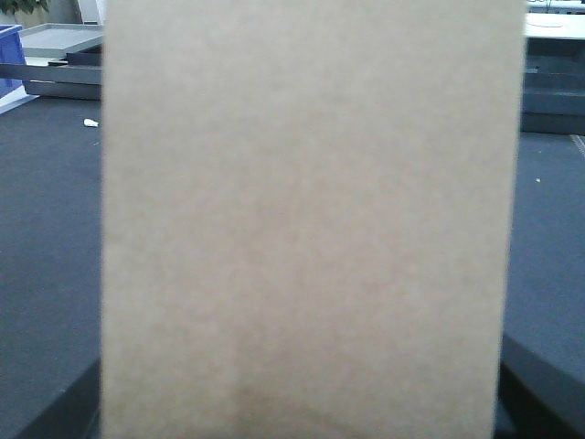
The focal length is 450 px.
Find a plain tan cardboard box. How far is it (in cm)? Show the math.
Position in the image: (311, 210)
Edge pixels: (102, 219), (510, 219)
Size in pixels = 510 - 102 = 408 px
Actual size ≈ 6.5 cm
Distance = focal length × actual size / size in pixels = 450 × 6.5 / 408 = 7.2 cm
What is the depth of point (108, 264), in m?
0.07
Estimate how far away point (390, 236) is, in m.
0.07
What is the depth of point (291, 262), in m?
0.07
